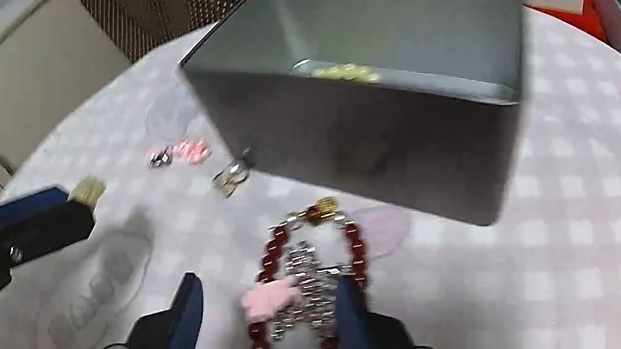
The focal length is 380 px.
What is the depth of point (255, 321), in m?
0.151
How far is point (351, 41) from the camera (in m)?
0.213
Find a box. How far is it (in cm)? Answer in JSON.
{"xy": [421, 132], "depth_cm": 12.1}
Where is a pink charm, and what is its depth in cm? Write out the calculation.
Location: (262, 300)
Edges: (244, 309), (297, 288)
Apparent size = √((297 - 244)² + (309 - 288)²) = 57 px
Physical size ≈ 2.4 cm
Depth = focal length · physical size / apparent size = 380 · 2.4 / 57 = 16.0 cm
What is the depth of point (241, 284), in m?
0.167
